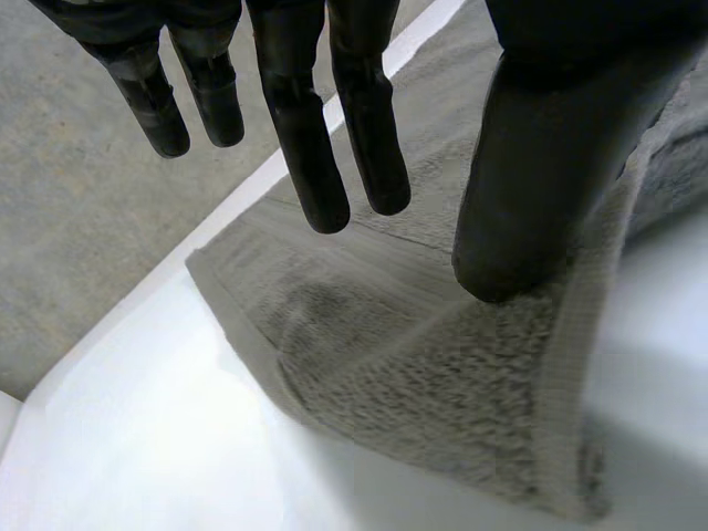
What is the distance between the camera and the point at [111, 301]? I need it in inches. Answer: 23.5
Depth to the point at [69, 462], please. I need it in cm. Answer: 32.1
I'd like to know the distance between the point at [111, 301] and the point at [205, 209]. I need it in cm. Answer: 18.1
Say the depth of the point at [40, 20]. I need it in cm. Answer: 50.7
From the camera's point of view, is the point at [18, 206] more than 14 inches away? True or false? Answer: True.
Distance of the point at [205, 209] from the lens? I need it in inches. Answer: 25.0
